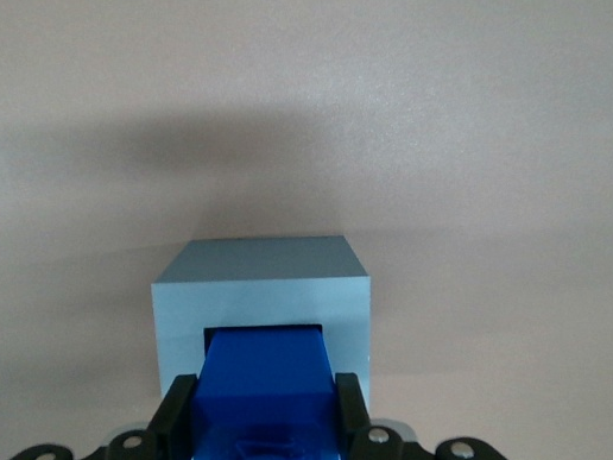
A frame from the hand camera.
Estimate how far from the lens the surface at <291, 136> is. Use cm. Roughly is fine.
25 centimeters.
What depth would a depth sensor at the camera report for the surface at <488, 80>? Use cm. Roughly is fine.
25 centimeters.
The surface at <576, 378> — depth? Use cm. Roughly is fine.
29 centimeters.
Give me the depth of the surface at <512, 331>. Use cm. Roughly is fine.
28 centimeters.
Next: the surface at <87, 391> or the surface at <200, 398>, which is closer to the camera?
The surface at <200, 398>.
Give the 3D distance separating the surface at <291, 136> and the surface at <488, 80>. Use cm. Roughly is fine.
11 centimeters.
